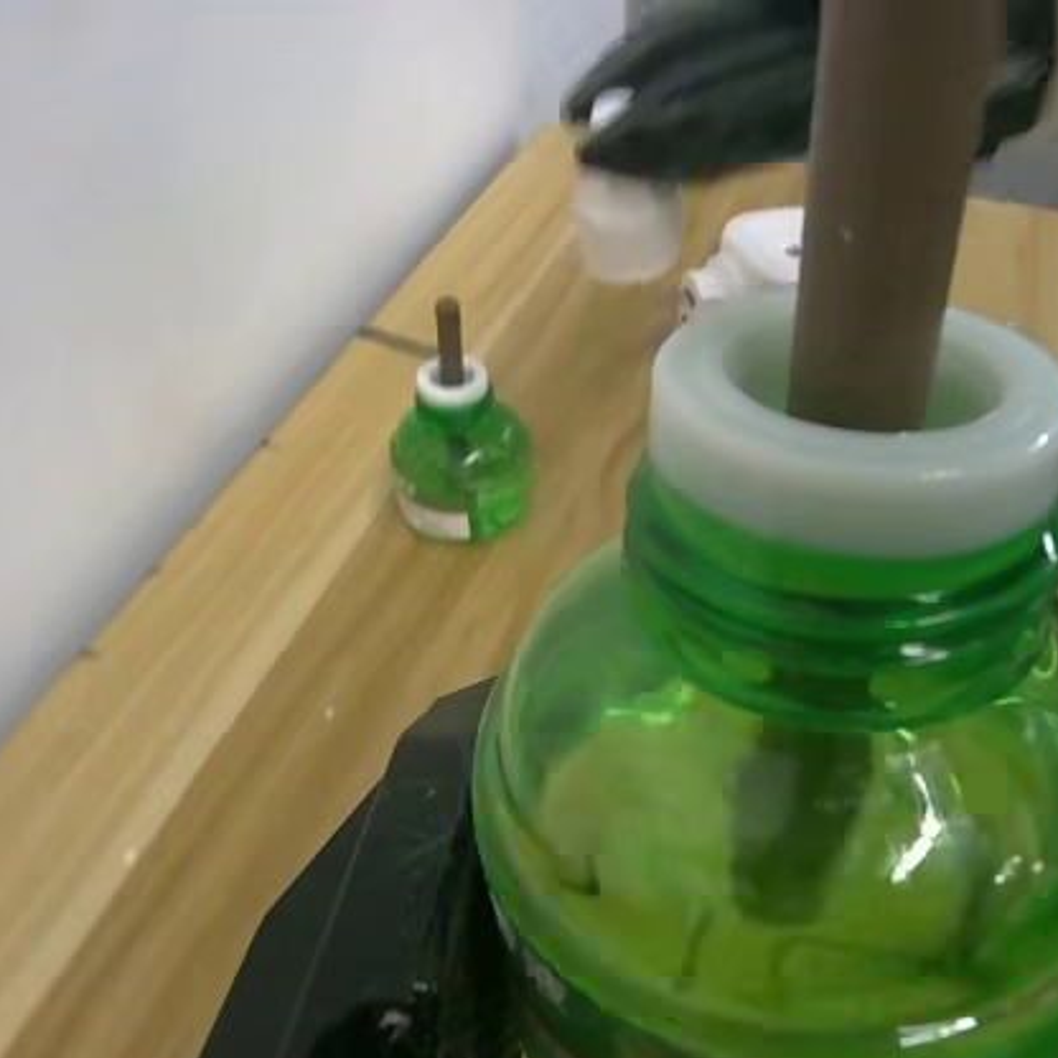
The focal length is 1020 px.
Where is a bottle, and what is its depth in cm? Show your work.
Location: (459, 451)
Opposite edges: (405, 419), (517, 419)
Apparent size = 517 - 405 = 112 px
Physical size ≈ 3.5 cm
Distance = focal length × physical size / apparent size = 1020 × 3.5 / 112 = 31.9 cm
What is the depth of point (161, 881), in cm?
24.0
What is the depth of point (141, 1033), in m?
0.215
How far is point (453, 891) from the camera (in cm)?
6.3
